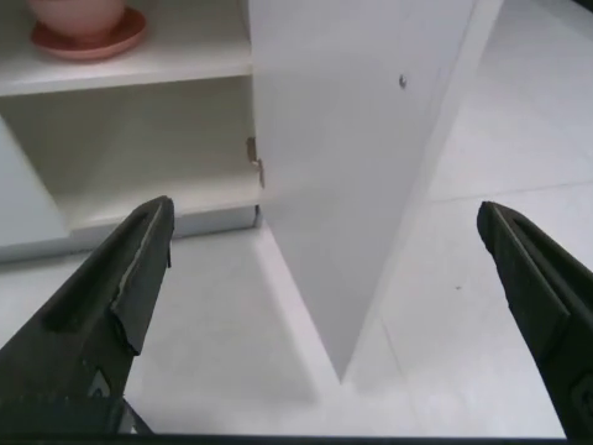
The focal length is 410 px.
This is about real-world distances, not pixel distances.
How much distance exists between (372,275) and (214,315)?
1.437ft

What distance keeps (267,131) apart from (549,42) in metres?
1.433

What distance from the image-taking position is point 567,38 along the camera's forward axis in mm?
1528

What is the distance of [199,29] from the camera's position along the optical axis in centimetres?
65.4

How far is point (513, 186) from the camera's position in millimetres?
1011

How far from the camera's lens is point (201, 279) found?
2.650 ft

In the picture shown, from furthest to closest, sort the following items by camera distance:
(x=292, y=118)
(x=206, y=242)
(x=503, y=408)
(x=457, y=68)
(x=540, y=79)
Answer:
1. (x=540, y=79)
2. (x=206, y=242)
3. (x=503, y=408)
4. (x=292, y=118)
5. (x=457, y=68)

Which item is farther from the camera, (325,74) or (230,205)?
(230,205)

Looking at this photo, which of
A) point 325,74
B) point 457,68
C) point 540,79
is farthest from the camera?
point 540,79

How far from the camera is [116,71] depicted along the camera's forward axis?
1.869 feet

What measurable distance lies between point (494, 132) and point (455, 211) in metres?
0.360

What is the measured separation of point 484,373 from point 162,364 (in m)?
0.569

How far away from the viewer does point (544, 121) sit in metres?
1.184

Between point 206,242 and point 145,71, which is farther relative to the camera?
point 206,242

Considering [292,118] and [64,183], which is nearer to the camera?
[292,118]

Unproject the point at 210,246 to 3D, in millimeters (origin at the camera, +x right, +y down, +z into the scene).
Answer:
(-184, 52, 861)

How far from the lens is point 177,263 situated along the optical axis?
2.716ft

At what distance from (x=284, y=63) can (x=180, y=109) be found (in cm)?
50.3

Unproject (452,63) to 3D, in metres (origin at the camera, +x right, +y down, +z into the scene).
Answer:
(0.094, -0.095, 0.239)

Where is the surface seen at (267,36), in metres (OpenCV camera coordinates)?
(-0.038, -0.242, 0.520)

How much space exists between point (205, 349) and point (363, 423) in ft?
0.978

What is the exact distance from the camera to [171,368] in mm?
693

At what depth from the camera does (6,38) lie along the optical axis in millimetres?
613
